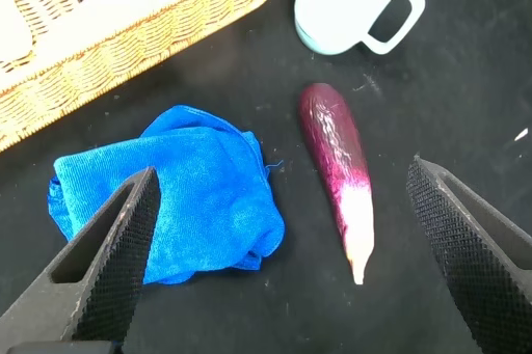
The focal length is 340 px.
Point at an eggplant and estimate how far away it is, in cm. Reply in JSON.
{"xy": [326, 117], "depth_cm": 27.8}
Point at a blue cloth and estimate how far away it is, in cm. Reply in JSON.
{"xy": [219, 223], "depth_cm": 23.7}
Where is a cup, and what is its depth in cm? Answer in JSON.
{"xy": [333, 21], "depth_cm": 30.1}
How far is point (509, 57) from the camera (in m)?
0.367
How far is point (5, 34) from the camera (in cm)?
28.0
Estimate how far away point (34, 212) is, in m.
0.262
